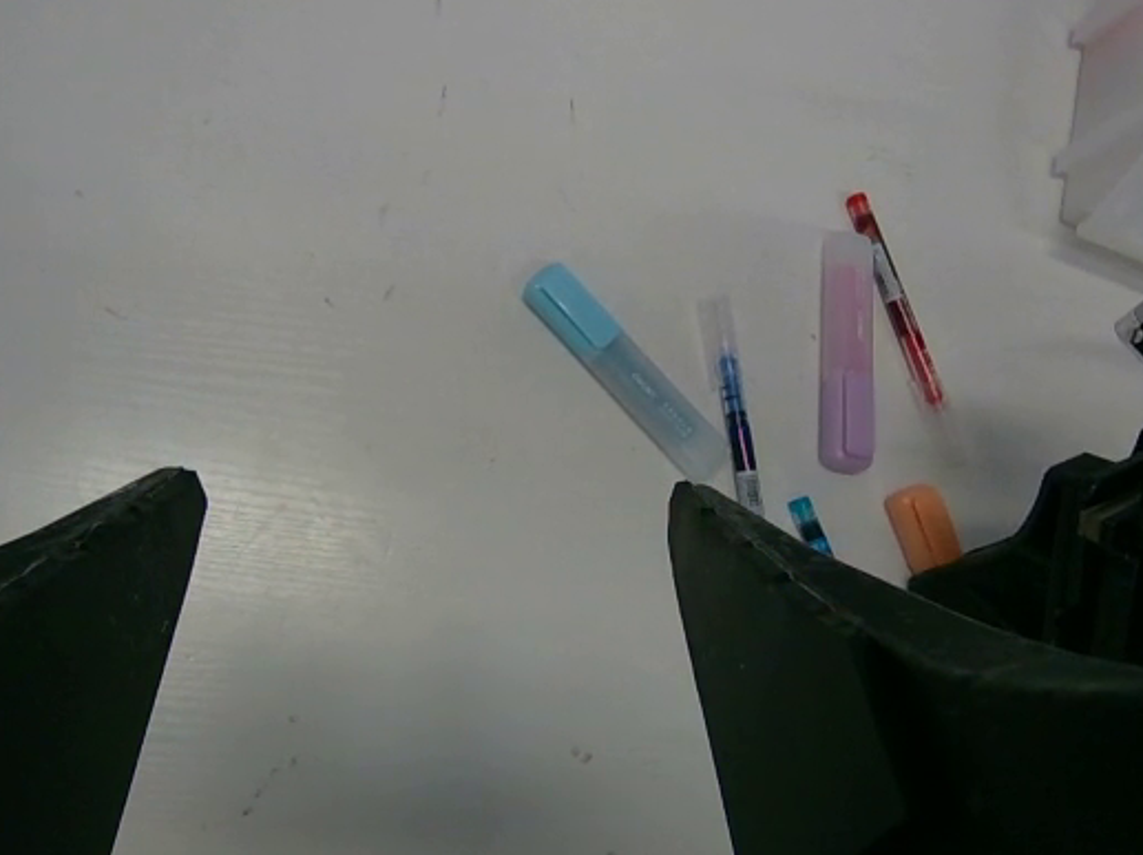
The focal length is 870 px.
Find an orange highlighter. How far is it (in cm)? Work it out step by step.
Position in the image: (918, 513)
Endpoints: (896, 537), (949, 516)
Size in the image = sqrt((949 - 896)^2 + (537 - 516)^2) = 57 px
Real size ≈ 2.7 cm
Distance from the camera = focal length * real size / size in the image = 870 * 2.7 / 57 = 41.2 cm
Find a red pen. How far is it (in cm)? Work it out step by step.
Position in the image: (889, 286)
Endpoints: (855, 196), (937, 410)
Size in the image = sqrt((937 - 855)^2 + (410 - 196)^2) = 229 px
Real size ≈ 11.4 cm
Distance from the camera = focal length * real size / size in the image = 870 * 11.4 / 229 = 43.3 cm
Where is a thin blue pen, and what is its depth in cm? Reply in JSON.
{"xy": [717, 319], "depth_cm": 40.9}
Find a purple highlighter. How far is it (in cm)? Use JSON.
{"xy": [845, 381], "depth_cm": 40.0}
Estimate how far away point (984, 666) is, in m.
0.07
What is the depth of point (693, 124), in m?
0.43
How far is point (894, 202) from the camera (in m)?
0.44
